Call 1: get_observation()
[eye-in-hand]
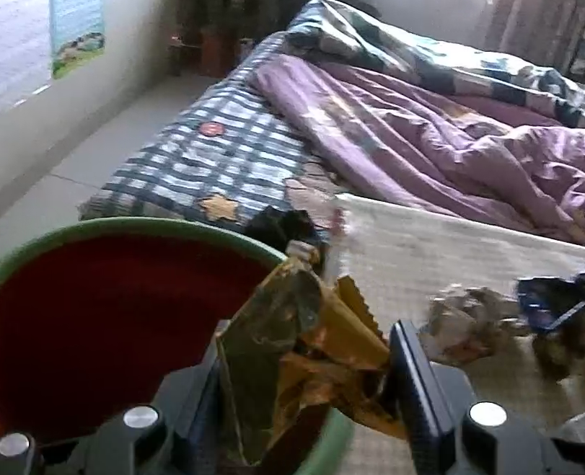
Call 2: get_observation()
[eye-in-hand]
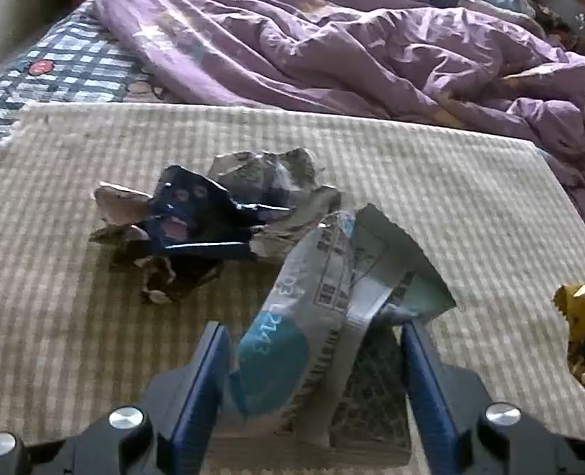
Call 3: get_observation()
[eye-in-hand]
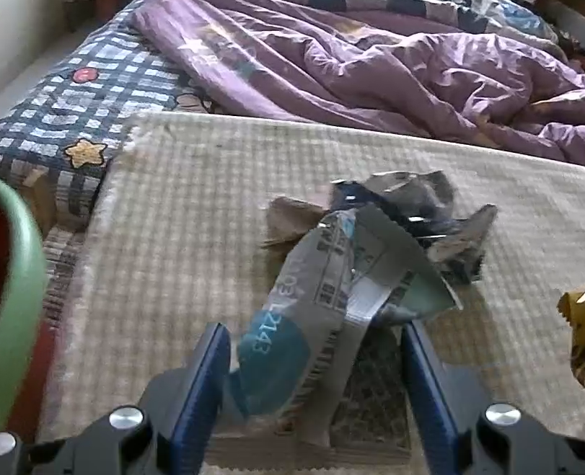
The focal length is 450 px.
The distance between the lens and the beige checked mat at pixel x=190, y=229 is 305 millimetres.
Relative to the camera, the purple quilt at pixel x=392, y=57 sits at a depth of 1017 millimetres.
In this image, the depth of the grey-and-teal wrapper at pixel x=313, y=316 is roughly 101 millimetres.
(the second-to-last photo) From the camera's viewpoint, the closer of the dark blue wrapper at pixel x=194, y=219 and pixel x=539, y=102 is the dark blue wrapper at pixel x=194, y=219.
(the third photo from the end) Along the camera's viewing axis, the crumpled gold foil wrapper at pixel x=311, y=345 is 99 millimetres out.
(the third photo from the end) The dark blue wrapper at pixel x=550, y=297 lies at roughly 308 millimetres from the camera.
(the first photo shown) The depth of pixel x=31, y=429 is 266 millimetres.
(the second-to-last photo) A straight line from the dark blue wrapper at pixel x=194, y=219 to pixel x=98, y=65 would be 1023 millimetres long.
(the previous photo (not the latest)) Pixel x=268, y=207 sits 244 millimetres from the camera.
